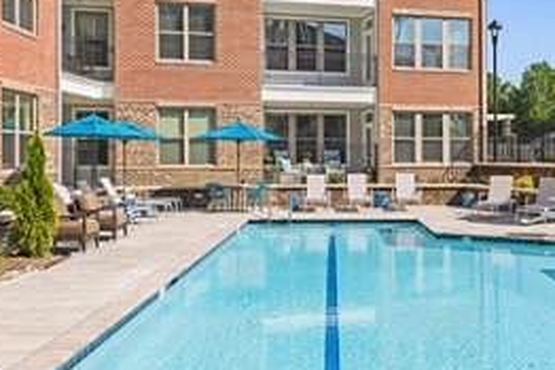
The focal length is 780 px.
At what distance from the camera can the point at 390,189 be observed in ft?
78.2

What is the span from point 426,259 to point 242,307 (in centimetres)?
519

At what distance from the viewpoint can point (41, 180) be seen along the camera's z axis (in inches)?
492

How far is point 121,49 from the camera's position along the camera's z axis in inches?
874

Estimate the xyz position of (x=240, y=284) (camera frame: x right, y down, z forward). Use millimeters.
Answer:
(-563, 1531, 12275)

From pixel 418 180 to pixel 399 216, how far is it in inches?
168

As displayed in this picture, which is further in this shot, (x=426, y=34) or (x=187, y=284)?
(x=426, y=34)

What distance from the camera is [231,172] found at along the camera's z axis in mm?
23128

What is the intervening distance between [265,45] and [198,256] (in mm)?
12866

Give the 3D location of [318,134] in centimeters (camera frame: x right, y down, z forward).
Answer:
(139, -171, 2588)

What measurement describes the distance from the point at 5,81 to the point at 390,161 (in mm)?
12616

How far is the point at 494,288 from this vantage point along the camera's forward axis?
11.7 metres

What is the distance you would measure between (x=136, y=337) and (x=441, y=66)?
18.1 m

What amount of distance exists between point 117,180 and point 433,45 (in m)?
10.6

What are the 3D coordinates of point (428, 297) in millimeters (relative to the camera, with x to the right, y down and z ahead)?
(2173, 1596, 11187)

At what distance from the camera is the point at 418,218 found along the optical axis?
20.0 meters

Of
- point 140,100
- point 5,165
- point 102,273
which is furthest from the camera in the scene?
point 140,100

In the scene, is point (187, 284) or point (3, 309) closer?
point (3, 309)

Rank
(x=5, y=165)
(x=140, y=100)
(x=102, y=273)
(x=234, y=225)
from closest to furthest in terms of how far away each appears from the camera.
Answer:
(x=102, y=273), (x=5, y=165), (x=234, y=225), (x=140, y=100)

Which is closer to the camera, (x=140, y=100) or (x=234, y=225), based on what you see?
(x=234, y=225)

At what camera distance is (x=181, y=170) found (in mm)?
22883

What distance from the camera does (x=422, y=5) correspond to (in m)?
24.2

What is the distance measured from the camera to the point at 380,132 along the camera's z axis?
23.9 meters
